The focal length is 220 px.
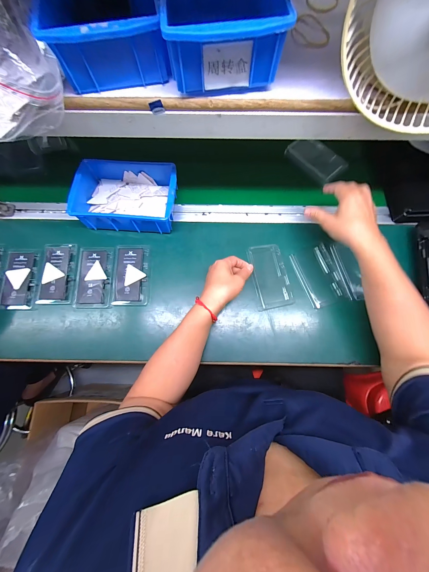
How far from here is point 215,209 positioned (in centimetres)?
50.6

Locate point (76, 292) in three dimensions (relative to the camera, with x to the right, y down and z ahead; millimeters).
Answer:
(-280, 13, 455)

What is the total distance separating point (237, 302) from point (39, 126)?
395mm

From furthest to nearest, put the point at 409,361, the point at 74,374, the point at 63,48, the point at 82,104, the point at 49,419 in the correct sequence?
the point at 74,374 → the point at 49,419 → the point at 409,361 → the point at 82,104 → the point at 63,48

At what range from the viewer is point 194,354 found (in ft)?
1.26

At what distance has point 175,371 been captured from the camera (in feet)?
1.21

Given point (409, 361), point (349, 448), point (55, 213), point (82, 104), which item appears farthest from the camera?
point (55, 213)

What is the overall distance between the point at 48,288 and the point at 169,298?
247mm

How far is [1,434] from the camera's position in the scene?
2.158ft

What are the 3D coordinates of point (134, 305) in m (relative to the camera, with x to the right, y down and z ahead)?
(-0.162, 0.040, 0.454)

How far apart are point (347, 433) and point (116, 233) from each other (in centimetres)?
51.9

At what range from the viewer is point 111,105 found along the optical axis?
291 millimetres

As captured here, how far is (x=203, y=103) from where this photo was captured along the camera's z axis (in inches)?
11.30

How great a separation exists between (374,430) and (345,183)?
380 millimetres

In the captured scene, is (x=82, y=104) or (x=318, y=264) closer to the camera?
(x=82, y=104)

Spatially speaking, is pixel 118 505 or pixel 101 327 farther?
pixel 101 327

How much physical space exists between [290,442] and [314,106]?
0.40 meters

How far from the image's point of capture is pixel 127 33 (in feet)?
0.75

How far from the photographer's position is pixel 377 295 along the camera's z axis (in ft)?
1.19

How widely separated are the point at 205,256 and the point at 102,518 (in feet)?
1.30

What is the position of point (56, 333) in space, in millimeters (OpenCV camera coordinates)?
(-315, 94, 445)

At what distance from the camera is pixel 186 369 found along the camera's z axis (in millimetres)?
378

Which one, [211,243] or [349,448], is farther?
[211,243]
